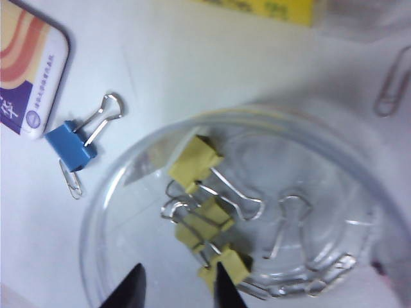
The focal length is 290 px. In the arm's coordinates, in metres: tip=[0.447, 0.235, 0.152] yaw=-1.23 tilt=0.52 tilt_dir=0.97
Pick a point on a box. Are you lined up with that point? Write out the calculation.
Box: at (128, 193)
Going straight down, the gripper lands at: (224, 217)
Error right in the image: about -0.059 m
Error up in the image: about 0.004 m
Image right, in the arm's axes = (cos(yaw), sin(yaw)) = (cos(-1.23), sin(-1.23)) = (0.334, -0.942)
Image up, in the arm's axes = (-sin(yaw), cos(yaw)) = (0.942, 0.334)
Move = error right * image right + error up * image up = -0.059 * (0.334, -0.942) + 0.004 * (0.942, 0.334) = (-0.016, 0.057) m
Target = tip + move = (0.447, 0.235) + (-0.016, 0.057) = (0.431, 0.292) m
Length of the move = sqrt((-0.016)^2 + 0.057^2) = 0.059 m
Lined up (within 0.02 m)? 0.059 >= 0.02, so no
